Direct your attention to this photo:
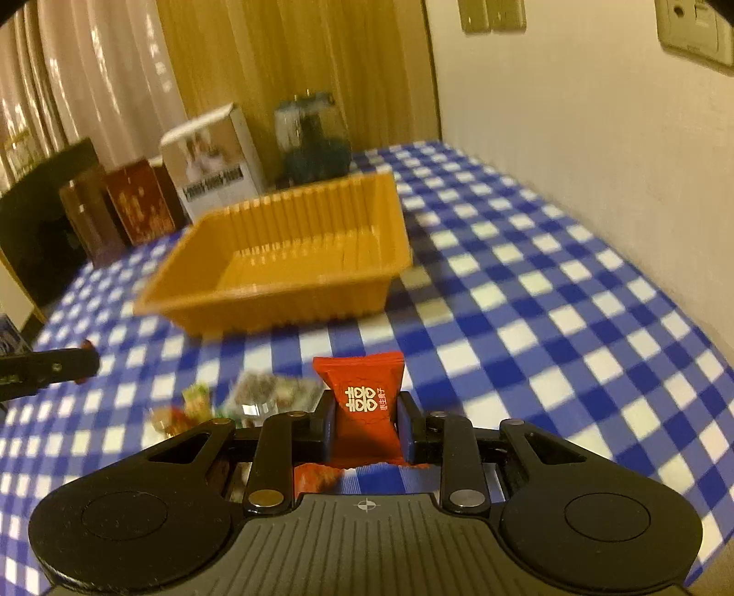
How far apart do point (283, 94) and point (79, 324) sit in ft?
1.810

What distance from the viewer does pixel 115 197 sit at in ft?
1.576

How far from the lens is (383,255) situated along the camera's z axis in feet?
1.197

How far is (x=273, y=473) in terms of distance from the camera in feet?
0.216

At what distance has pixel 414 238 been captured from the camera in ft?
1.310

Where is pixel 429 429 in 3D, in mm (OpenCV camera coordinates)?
(19, 33, 98)

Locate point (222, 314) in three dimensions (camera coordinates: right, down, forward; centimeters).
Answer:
(-13.6, -0.3, 30.3)

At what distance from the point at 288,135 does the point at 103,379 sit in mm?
464

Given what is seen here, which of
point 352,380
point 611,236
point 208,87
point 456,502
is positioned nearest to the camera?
point 456,502

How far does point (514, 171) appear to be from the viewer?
1.568ft

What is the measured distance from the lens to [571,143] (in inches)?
12.97

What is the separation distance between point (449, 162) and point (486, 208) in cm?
19.8

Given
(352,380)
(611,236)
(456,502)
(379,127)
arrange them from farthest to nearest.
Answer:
(379,127)
(611,236)
(352,380)
(456,502)

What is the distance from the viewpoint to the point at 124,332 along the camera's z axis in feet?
1.221

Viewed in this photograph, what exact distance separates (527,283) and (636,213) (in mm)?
158

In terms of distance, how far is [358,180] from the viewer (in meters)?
0.399

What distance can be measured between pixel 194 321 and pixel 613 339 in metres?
0.390

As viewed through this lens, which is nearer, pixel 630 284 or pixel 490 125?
pixel 630 284

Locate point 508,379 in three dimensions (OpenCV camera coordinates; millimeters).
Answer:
(105, 46, 237)

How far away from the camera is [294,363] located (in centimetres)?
28.7

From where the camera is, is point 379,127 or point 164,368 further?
point 379,127

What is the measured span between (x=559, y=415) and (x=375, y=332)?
16.7 cm

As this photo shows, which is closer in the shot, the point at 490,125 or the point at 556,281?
the point at 556,281
